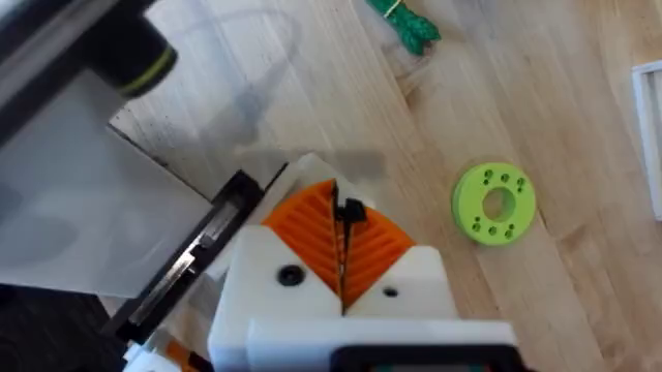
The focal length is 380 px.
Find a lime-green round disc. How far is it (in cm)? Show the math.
Location: (490, 177)
Opposite edges: (452, 204), (535, 204)
Size in the image = 535 - 452 = 83 px
Physical size ≈ 9.0 cm
Depth = focal length × physical size / size in the image = 380 × 9.0 / 83 = 41.2 cm
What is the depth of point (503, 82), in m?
0.41
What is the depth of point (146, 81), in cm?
10.1
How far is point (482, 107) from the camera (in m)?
0.41
